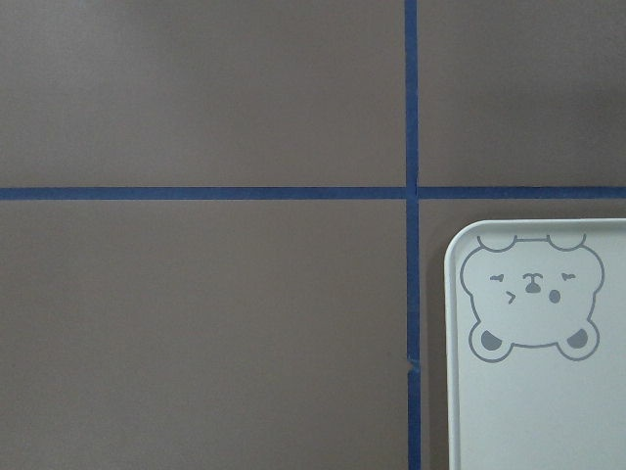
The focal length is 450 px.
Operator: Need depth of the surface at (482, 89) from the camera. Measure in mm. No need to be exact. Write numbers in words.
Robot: Three hundred sixty-two millimetres
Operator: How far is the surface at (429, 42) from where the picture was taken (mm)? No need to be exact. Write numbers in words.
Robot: Three hundred sixty-three millimetres
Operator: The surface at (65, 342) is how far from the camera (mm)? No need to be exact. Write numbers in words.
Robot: Three hundred fifty-nine millimetres
